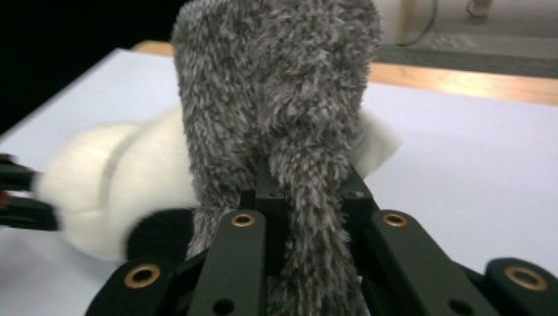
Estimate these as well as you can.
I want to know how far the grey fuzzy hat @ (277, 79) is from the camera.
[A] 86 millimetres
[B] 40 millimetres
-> A
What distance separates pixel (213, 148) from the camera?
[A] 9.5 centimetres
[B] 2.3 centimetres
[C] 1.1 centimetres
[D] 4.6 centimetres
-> A
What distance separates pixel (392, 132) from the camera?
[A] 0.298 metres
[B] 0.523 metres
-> A
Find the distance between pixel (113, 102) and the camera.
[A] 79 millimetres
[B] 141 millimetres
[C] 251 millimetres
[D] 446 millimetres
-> D
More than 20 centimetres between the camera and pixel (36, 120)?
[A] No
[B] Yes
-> B
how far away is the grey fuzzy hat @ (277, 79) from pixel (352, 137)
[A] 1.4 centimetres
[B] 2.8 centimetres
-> B
